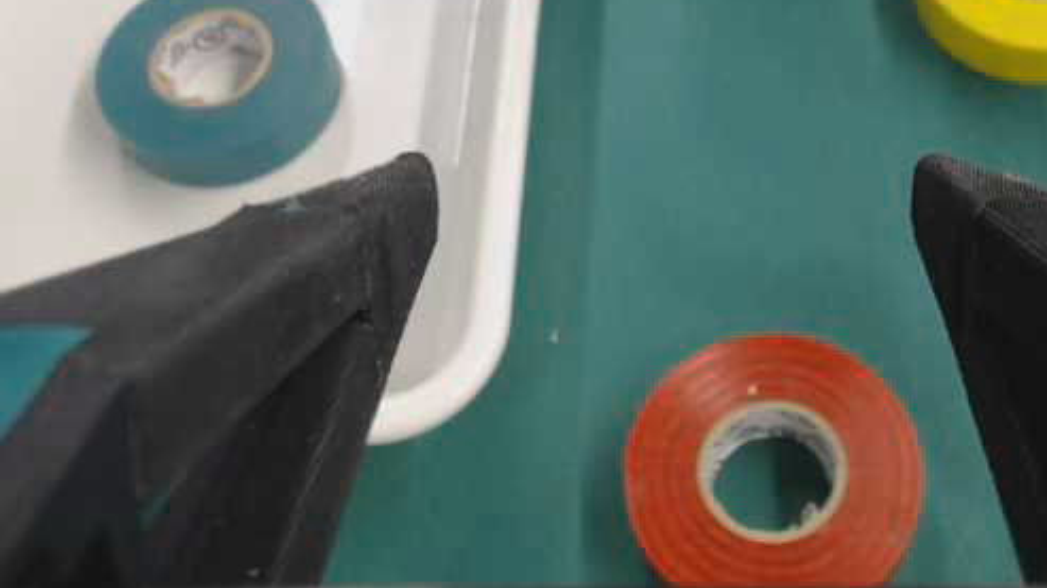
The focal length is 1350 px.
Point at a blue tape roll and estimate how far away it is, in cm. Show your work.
Location: (219, 75)
Endpoints: (107, 118), (327, 38)
Size in the image = sqrt((327 - 107)^2 + (118 - 38)^2) = 234 px
Actual size ≈ 6.8 cm
Distance from the camera = focal length * actual size / size in the image = 1350 * 6.8 / 234 = 39.2 cm
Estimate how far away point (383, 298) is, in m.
0.147
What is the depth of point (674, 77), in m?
0.427
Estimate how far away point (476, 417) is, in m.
0.367
